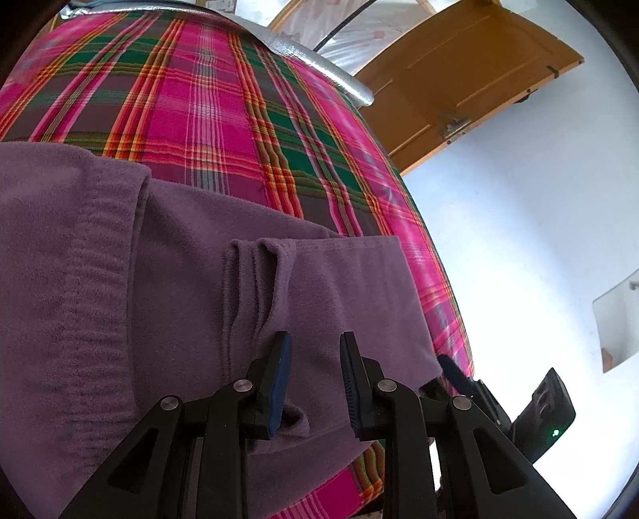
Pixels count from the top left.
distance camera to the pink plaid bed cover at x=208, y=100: 0.180m
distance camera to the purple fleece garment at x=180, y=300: 0.100m
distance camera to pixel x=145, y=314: 0.087m
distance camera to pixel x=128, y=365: 0.064m
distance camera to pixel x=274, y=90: 0.277m
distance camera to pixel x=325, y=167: 0.257m
